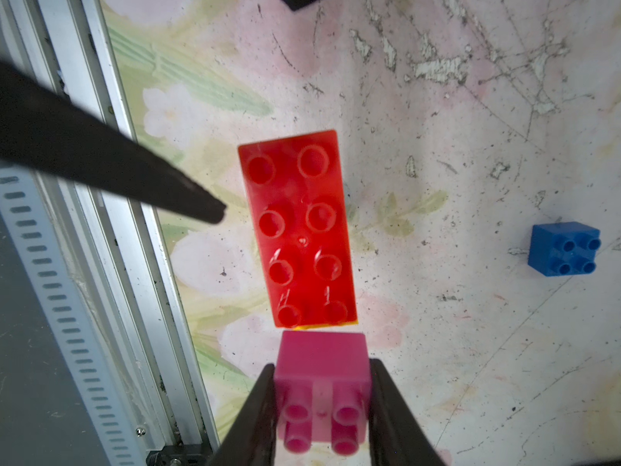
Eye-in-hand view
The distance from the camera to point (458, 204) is 19.4 cm.
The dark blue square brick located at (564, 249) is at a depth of 17.8 cm.
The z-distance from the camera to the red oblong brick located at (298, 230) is 8.7 cm.
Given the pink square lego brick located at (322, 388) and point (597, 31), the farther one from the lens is point (597, 31).
